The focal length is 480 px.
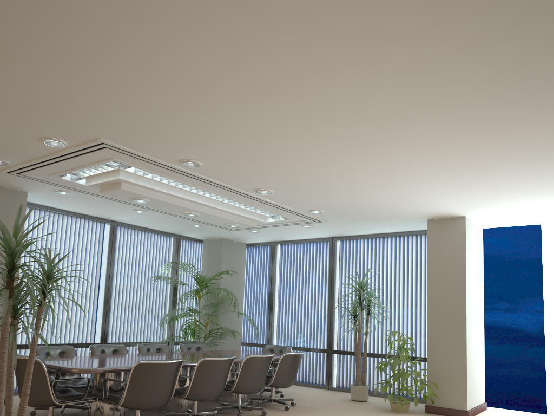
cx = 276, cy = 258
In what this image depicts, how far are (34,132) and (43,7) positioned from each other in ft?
7.23

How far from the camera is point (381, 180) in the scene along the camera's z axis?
5.72 m

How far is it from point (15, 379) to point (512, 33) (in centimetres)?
794

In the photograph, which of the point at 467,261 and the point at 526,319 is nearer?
the point at 467,261

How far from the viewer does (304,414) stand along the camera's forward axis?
6896mm

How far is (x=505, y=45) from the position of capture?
2873mm

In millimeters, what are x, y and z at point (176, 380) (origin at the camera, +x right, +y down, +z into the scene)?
(-1155, 1392, 5462)

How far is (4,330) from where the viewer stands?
3132 millimetres

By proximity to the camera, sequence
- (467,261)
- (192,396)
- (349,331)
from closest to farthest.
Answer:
(192,396) < (467,261) < (349,331)

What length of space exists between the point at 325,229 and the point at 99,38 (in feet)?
20.8

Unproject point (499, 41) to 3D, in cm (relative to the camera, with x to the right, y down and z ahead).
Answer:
(132, -129, 284)

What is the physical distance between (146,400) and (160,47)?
3594mm

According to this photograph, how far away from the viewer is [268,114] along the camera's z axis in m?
3.99

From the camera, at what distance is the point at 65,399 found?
202 inches

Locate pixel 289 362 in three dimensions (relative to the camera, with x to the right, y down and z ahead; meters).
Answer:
(0.19, 1.54, 7.12)

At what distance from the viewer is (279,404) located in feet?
24.8

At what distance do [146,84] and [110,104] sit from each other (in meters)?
0.54

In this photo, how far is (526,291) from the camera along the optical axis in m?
30.8

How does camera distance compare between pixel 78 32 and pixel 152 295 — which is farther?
pixel 152 295

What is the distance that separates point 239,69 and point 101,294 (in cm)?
656

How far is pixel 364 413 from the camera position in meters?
7.12

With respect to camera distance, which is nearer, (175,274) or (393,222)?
(393,222)

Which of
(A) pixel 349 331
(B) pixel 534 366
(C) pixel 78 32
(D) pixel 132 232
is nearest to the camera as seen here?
(C) pixel 78 32
